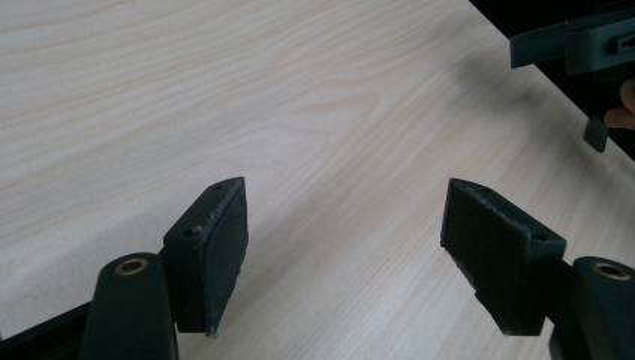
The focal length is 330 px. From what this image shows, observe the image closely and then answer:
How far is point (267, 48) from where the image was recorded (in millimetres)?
217

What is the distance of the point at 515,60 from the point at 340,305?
0.729ft

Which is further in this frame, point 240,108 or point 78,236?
point 240,108

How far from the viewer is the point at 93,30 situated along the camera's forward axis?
17.8cm

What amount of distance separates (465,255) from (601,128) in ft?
1.131

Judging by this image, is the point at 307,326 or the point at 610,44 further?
the point at 610,44

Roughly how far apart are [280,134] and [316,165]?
28 mm

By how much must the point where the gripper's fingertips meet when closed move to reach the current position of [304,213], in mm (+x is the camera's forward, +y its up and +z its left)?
(61, -10, 16)

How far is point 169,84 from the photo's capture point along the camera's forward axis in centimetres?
18.0

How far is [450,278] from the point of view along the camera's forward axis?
18.8 centimetres

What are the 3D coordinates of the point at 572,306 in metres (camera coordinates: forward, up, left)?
(0.061, -0.024, -0.049)

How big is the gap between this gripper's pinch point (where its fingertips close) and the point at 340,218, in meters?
0.068

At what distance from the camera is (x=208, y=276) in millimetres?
69

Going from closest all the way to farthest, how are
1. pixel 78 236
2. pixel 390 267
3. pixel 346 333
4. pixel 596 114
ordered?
pixel 78 236, pixel 346 333, pixel 390 267, pixel 596 114

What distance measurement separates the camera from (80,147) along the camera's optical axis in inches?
5.86

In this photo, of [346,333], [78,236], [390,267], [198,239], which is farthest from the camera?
[390,267]

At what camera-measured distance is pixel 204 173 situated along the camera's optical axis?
0.165 metres

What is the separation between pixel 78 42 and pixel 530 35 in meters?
0.295

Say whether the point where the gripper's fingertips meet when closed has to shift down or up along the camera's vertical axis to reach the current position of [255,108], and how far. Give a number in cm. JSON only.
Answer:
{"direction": "up", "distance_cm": 5.0}

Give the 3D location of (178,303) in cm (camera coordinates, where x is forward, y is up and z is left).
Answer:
(6.9, -2.6, 3.0)

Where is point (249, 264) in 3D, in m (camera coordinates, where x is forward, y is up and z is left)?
(0.153, -0.040, 0.032)

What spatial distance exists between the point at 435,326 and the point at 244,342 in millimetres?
99

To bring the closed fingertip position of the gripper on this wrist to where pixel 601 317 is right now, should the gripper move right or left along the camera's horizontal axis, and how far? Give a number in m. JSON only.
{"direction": "right", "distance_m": 0.036}

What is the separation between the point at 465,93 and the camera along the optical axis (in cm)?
27.2

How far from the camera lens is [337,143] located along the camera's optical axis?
0.203m

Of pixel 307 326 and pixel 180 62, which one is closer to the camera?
pixel 307 326

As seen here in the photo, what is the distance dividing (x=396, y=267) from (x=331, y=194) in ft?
0.176
